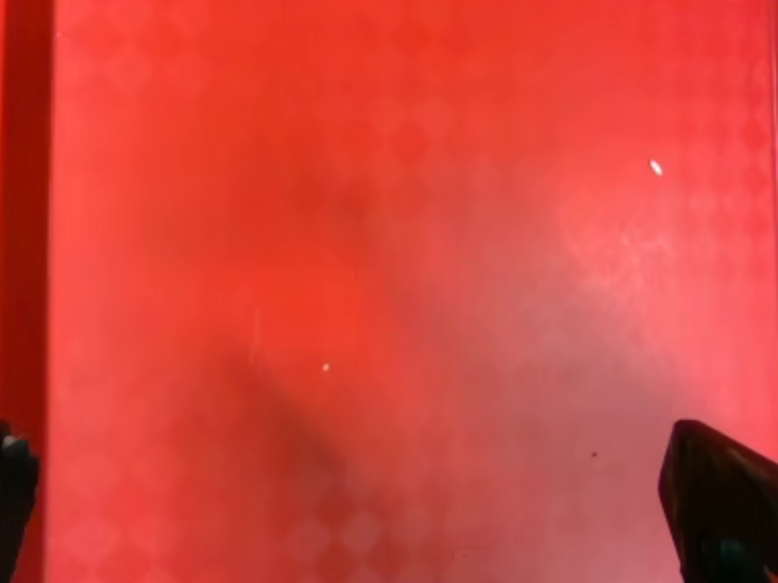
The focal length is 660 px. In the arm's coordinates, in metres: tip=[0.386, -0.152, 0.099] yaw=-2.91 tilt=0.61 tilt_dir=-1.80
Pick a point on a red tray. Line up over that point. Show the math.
Red tray: at (412, 202)
Going straight down, the gripper lands at: (237, 363)
Offset right in the image: about 0.056 m
Offset up in the image: about 0.050 m
Image right, in the arm's axes = (cos(yaw), sin(yaw)) = (cos(-2.91), sin(-2.91)) = (-0.973, -0.230)
Image up, in the arm's axes = (-sin(yaw), cos(yaw)) = (0.230, -0.973)
Move = offset right * image right + offset up * image up = 0.056 * (-0.973, -0.230) + 0.050 * (0.230, -0.973) = (-0.043, -0.062) m
Target = tip + move = (0.386, -0.152) + (-0.043, -0.062) = (0.343, -0.214) m
Distance to move = sqrt((-0.043)^2 + (-0.062)^2) = 0.075 m
Already lined up (within 0.02 m)? 0.075 >= 0.02, so no
